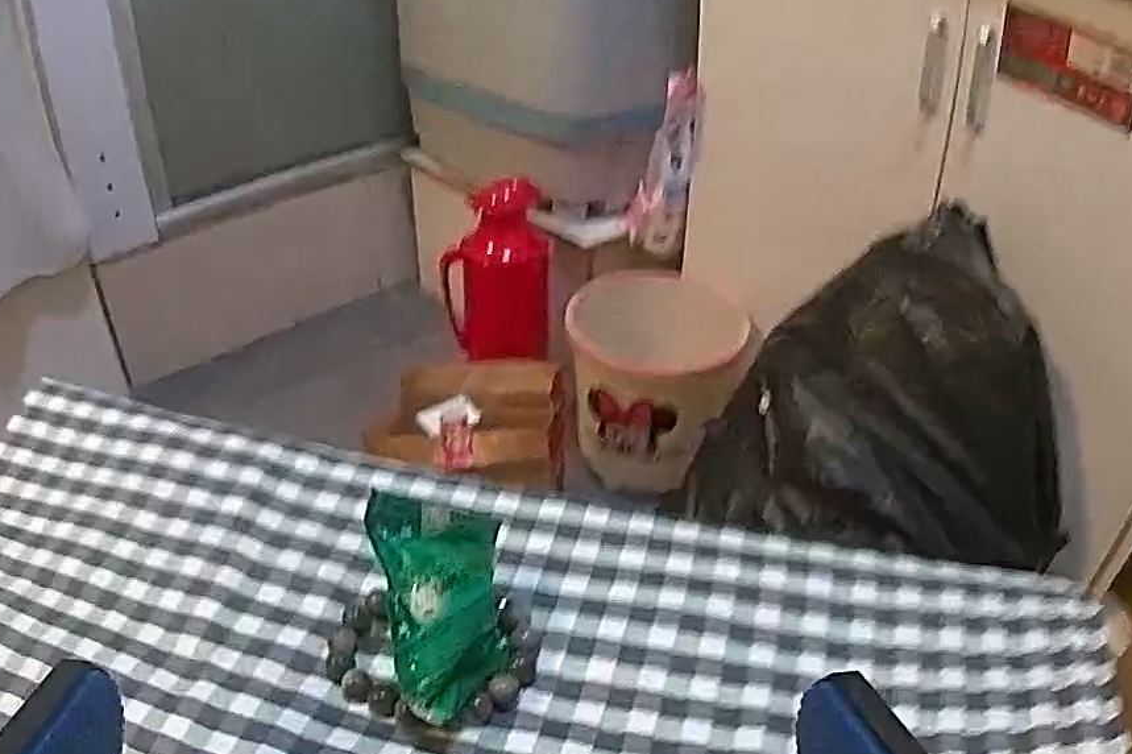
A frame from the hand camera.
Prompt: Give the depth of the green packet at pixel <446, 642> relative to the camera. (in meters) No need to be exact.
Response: Depth: 0.28 m.

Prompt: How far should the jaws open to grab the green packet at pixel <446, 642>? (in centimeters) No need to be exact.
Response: I'd estimate 4 cm.

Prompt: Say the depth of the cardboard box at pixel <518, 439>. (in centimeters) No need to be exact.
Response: Close to 82 cm.

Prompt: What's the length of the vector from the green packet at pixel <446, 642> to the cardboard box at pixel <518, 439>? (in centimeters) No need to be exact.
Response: Best guess: 55 cm.

